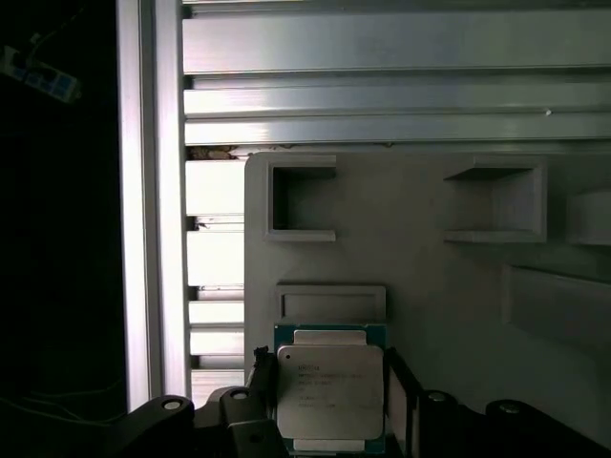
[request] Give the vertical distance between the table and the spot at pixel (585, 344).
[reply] 2.6 inches
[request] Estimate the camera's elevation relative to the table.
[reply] 8.3 inches
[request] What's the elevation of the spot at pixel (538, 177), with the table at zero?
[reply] 1.8 inches
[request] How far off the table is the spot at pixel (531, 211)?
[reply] 1.7 inches
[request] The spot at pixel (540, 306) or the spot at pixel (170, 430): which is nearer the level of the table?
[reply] the spot at pixel (540, 306)
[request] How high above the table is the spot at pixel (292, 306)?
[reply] 0.7 inches
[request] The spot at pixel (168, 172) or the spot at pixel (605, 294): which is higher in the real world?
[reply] the spot at pixel (605, 294)
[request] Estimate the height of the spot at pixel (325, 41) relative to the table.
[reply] 0.0 inches
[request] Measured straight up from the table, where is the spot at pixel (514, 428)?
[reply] 4.7 inches
